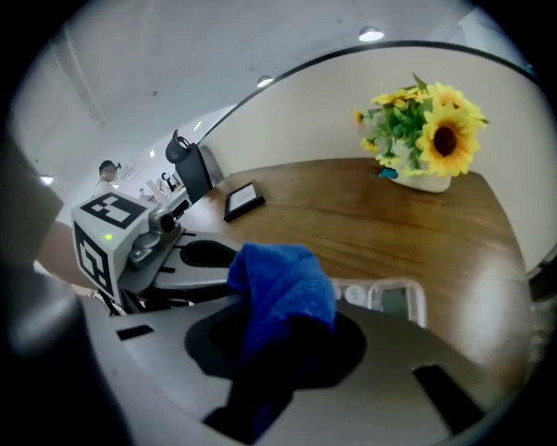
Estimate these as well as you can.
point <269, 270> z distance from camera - 7.7 centimetres
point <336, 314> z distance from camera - 6.4 centimetres
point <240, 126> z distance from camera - 45.4 centimetres
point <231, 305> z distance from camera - 6.8 centimetres
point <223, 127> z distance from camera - 50.6 centimetres
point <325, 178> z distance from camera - 29.4 centimetres
